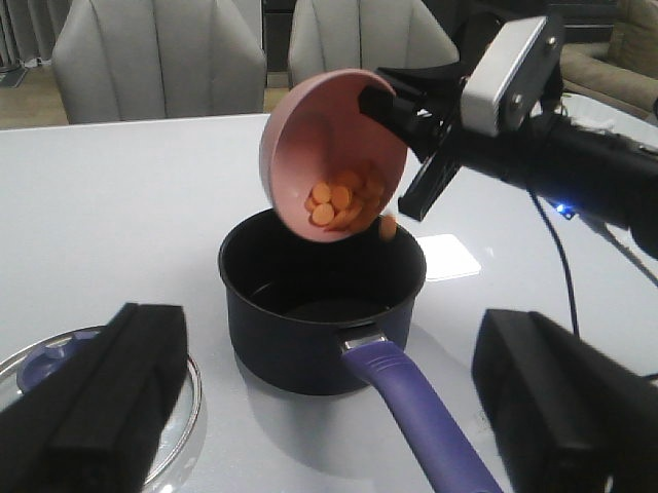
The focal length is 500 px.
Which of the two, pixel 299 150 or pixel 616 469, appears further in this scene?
pixel 299 150

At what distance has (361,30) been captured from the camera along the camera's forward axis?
1.391m

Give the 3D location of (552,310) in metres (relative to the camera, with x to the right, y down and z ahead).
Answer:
(0.220, 0.086, 0.502)

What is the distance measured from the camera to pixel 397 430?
0.382 meters

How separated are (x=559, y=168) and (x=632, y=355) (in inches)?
9.38

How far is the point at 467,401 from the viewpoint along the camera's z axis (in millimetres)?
405

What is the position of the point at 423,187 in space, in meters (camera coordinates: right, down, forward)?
(0.062, -0.024, 0.336)

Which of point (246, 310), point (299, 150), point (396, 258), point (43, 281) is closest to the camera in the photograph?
point (246, 310)

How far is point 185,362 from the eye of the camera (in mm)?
105

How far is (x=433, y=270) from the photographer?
0.544 metres

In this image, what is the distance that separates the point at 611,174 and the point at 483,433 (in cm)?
21.1

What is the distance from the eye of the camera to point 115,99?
124.8cm

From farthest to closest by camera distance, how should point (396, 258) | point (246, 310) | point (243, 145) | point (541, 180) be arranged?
point (243, 145) > point (396, 258) > point (246, 310) > point (541, 180)

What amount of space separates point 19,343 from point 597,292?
1.819 feet

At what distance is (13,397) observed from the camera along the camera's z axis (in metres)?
0.390

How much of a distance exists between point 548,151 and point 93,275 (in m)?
0.436

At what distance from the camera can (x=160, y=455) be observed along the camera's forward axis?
35.4 cm

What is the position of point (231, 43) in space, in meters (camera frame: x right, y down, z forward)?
(-0.242, -0.445, 1.251)

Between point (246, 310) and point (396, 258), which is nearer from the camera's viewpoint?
point (246, 310)

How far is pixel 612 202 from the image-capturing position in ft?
1.028

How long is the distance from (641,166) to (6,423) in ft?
1.103

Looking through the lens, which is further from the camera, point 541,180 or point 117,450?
point 541,180

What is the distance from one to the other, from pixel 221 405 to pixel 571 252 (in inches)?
16.86
